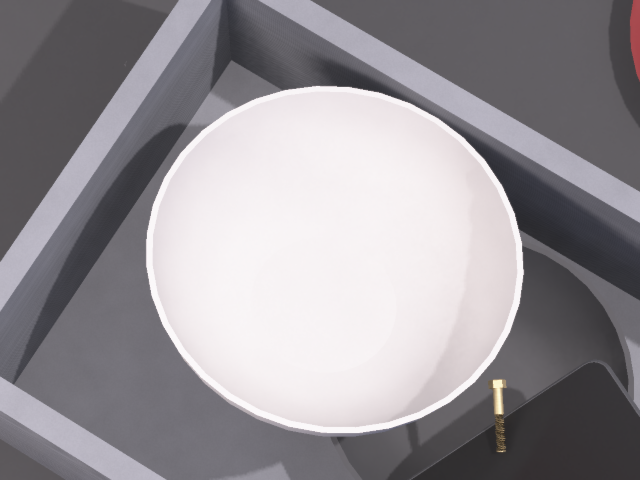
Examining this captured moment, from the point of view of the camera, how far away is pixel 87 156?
1.168 meters

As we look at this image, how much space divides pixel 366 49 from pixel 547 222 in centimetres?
14.3

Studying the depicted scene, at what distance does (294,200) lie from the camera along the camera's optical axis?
4.017 feet

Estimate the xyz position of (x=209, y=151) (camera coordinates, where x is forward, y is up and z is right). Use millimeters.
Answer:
(1184, 45, -56)

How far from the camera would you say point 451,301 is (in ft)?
3.943

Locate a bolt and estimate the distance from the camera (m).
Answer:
[498, 410], 1.172 m

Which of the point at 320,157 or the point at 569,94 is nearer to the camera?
the point at 320,157

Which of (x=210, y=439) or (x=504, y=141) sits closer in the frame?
(x=504, y=141)

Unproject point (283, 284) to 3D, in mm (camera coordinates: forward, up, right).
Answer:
(1213, -23, -19)

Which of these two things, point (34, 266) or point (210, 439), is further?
point (210, 439)

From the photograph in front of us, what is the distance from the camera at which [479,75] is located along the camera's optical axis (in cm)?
130.9

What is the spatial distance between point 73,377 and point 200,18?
0.210m

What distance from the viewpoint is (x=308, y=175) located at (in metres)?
1.222

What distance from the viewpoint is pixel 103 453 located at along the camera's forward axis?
44.38 inches

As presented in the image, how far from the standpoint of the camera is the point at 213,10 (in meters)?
1.208

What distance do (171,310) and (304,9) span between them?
0.554ft

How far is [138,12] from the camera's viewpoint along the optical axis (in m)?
1.318

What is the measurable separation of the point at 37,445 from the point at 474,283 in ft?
0.774
